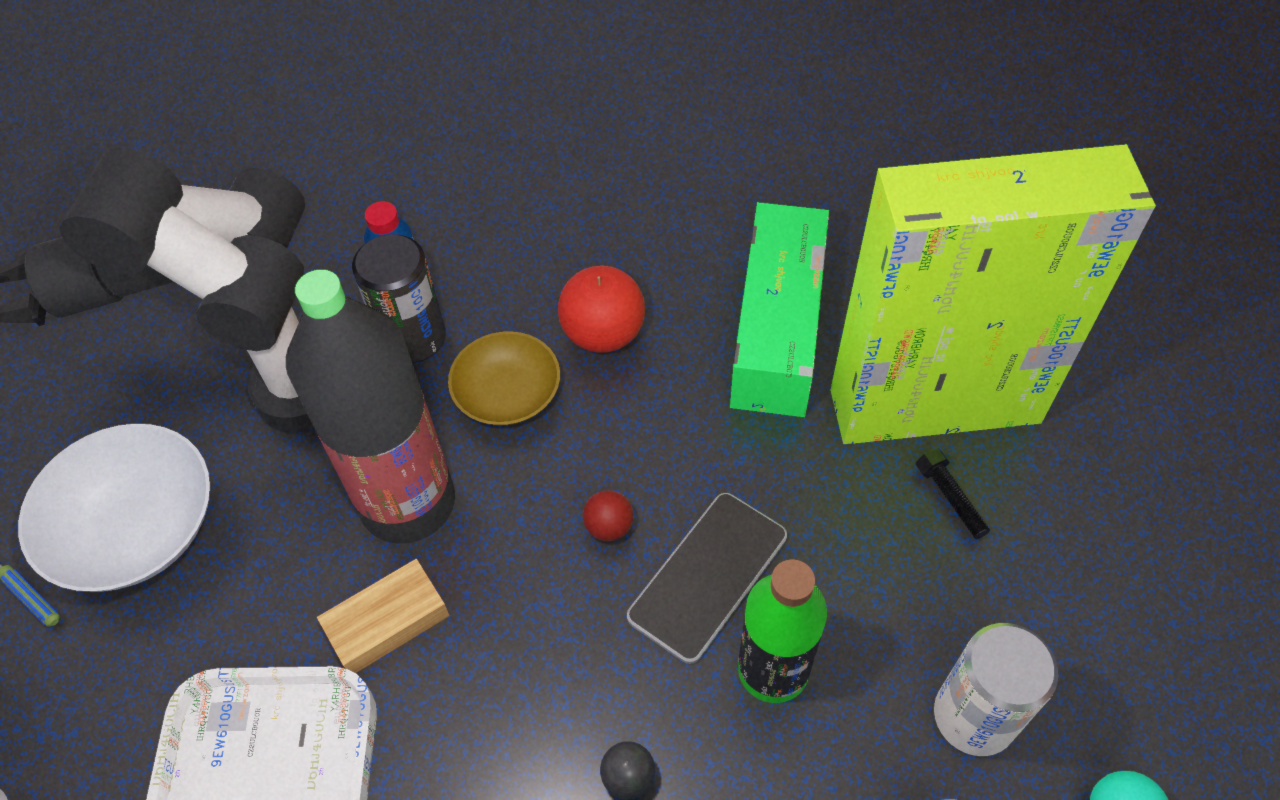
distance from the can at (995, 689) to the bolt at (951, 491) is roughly 24 cm
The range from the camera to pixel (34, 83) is 135 cm.
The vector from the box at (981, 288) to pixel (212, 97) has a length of 92 cm.
